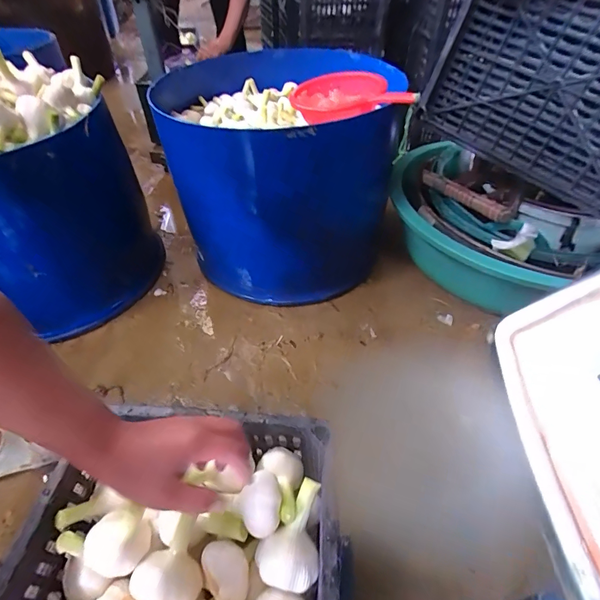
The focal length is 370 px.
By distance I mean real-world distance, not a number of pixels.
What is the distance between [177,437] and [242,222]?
2.318 ft

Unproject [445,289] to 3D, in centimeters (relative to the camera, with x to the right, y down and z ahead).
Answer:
(39.7, -2.9, 100.3)

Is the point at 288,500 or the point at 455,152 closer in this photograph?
the point at 288,500

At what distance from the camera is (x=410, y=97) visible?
0.717 meters

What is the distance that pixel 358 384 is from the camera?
0.846 meters

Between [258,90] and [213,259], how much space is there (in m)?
0.537

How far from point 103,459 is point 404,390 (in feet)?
2.194

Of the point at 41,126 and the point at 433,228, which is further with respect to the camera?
the point at 433,228

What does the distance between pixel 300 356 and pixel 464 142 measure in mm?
599

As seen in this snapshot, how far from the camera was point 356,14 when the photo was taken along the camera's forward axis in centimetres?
137.5

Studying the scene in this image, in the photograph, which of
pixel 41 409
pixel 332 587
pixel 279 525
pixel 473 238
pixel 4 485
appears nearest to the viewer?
pixel 41 409

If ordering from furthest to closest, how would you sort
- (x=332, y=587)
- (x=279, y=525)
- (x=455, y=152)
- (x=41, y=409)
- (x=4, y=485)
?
(x=455, y=152) > (x=4, y=485) > (x=279, y=525) > (x=332, y=587) > (x=41, y=409)

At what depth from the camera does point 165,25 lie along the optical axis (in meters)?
1.406

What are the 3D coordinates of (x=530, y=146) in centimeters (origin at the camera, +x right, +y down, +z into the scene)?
(43.4, -28.9, 69.4)

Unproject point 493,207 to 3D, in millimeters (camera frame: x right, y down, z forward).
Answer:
(425, -203, 810)

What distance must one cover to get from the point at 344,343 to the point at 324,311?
0.373 feet

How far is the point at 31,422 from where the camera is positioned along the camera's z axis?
11.03 inches

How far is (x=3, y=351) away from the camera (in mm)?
273

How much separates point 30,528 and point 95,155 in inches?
29.24

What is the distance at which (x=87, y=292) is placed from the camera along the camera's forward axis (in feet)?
3.080

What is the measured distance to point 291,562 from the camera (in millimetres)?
366

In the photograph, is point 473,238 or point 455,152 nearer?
point 473,238

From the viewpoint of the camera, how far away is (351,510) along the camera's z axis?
68.0cm
